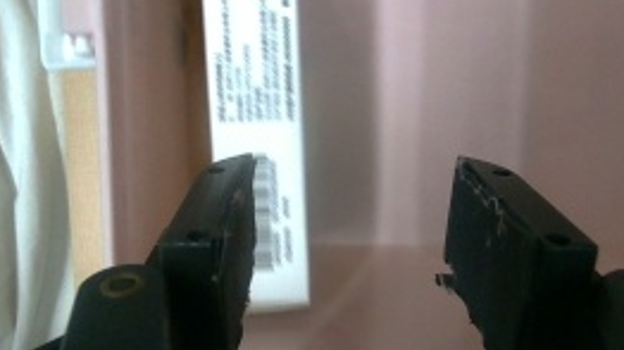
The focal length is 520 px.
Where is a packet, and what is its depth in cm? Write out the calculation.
Position in the image: (258, 70)
Endpoints: (207, 102), (300, 98)
Size in pixels = sqrt((300 - 207)^2 + (102 - 98)^2) = 93 px
Physical size ≈ 2.8 cm
Depth = focal length * physical size / size in pixels = 520 * 2.8 / 93 = 15.7 cm
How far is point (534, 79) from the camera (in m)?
0.243
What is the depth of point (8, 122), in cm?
26.3
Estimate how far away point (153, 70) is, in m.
0.164
